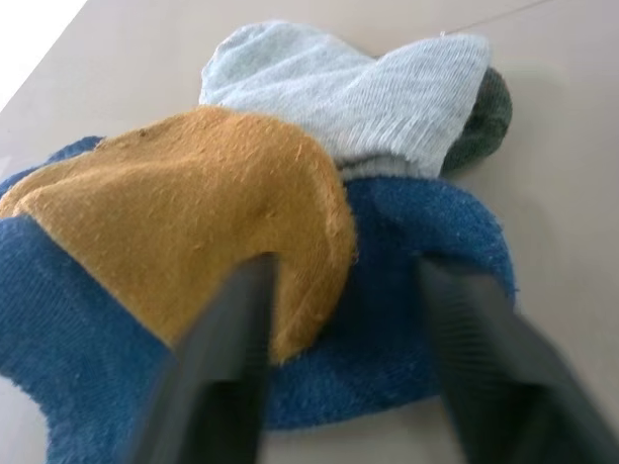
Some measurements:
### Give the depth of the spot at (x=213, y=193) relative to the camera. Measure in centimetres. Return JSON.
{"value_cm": 12}

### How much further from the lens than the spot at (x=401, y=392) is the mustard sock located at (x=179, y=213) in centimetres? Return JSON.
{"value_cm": 3}

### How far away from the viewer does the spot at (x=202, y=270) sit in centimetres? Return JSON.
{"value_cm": 11}

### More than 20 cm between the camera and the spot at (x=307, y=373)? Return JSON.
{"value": false}

